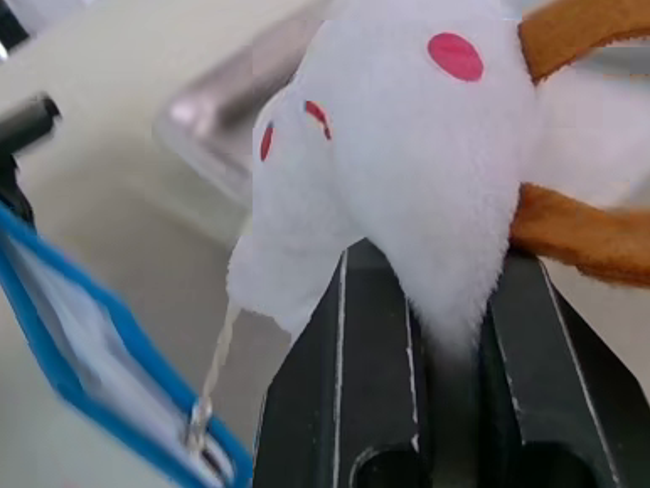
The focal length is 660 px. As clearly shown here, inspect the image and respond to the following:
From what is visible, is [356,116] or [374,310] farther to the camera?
[356,116]

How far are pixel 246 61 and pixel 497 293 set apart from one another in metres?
0.407

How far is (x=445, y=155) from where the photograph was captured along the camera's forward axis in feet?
0.252

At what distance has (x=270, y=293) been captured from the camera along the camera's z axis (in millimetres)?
138

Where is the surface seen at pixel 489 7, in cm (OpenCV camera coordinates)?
(2.6, -3.7, 10.2)

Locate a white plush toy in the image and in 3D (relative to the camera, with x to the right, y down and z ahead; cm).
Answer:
[394, 142], at (0.8, -1.2, 8.0)

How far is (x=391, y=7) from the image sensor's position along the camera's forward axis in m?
0.099

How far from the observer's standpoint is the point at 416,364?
2.44 inches

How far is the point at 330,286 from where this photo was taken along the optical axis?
0.233 ft

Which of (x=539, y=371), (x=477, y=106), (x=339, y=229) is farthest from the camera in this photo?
(x=339, y=229)

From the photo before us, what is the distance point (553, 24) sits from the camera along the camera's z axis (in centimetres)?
9.5

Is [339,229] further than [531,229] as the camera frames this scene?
Yes

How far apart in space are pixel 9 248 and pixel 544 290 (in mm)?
241

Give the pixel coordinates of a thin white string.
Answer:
(213, 369)

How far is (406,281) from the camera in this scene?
72 mm

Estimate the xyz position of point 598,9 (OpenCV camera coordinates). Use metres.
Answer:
(0.039, -0.033, 0.090)

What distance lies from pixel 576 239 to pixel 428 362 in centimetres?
2.3

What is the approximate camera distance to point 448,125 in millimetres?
80
